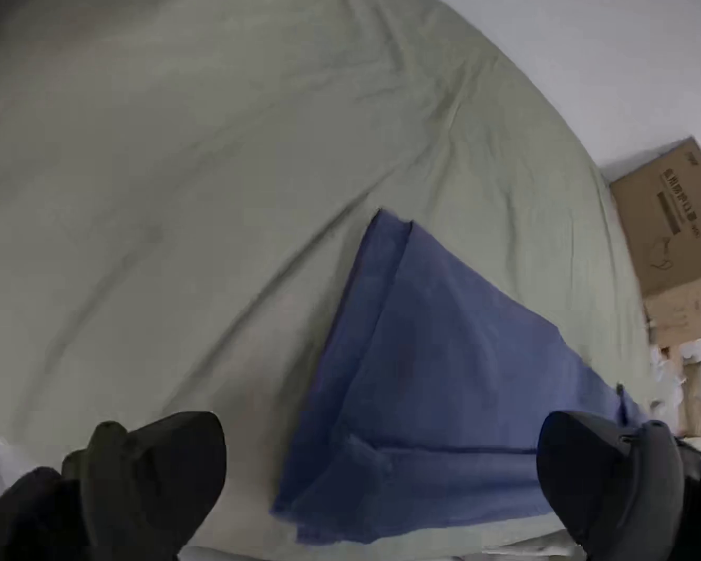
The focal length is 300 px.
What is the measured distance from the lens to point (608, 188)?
0.875m

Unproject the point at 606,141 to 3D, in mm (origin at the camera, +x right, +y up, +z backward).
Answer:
(1003, 561, -803)

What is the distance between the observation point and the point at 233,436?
0.112 metres

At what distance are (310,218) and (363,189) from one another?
0.159 ft

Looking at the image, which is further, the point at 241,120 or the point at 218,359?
the point at 241,120

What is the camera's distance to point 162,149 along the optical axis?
138 millimetres

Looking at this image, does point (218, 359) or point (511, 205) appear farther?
point (511, 205)

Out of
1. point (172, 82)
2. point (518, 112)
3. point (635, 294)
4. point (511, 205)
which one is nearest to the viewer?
point (172, 82)

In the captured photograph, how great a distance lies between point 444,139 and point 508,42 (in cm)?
87.6

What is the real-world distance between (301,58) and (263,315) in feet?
0.750

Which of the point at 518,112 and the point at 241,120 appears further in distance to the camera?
the point at 518,112

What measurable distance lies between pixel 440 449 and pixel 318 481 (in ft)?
0.250

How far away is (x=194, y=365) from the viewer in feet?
0.380

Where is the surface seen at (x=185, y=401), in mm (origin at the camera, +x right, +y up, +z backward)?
(-70, -50, -108)

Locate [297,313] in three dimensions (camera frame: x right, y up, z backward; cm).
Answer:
(-2.6, -1.6, -14.6)

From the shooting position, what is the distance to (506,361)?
8.08 inches

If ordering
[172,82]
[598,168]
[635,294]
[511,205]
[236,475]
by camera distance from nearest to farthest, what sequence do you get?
[236,475] → [172,82] → [511,205] → [635,294] → [598,168]

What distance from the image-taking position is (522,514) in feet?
0.552

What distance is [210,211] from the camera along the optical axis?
0.142 metres

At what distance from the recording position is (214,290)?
13.1 cm

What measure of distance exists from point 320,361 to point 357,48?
32.1cm

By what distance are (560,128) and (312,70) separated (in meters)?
0.854

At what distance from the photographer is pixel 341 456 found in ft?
0.416
